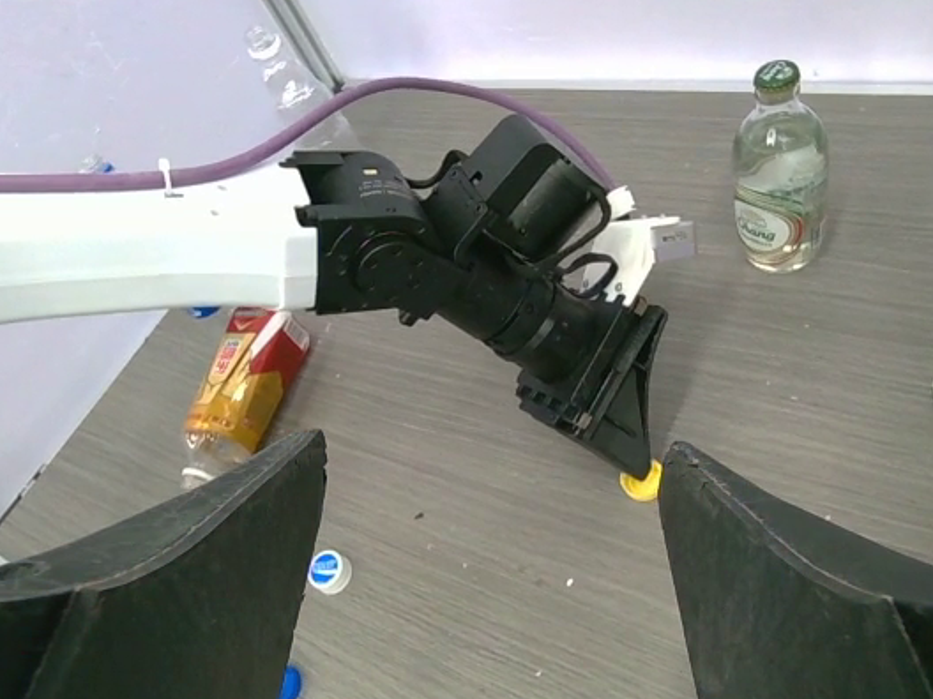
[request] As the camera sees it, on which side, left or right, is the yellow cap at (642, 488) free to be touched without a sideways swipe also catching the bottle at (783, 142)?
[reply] Left
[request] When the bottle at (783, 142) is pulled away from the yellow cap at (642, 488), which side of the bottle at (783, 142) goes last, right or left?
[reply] Left
